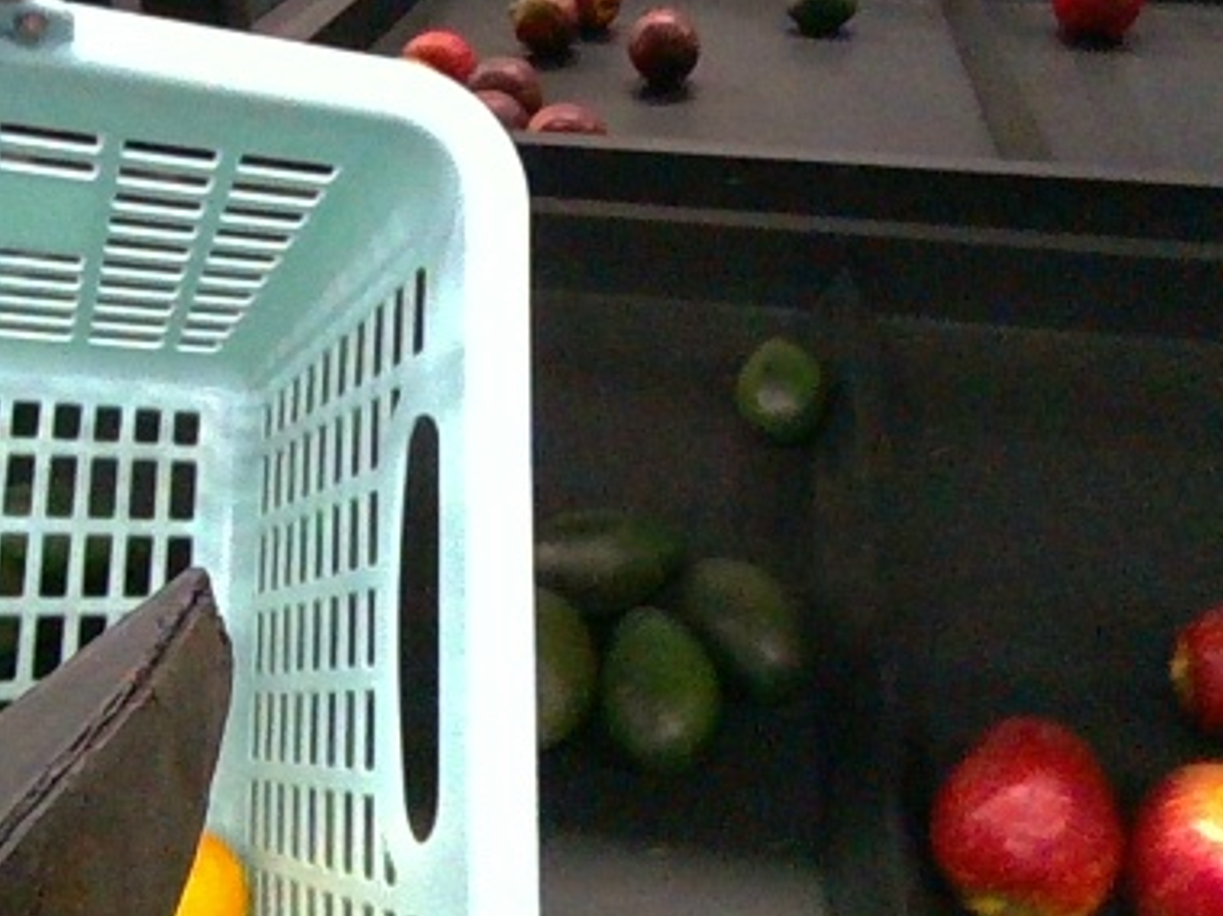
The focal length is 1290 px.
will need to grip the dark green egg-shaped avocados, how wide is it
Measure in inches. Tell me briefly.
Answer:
Looks like 2.7 inches.
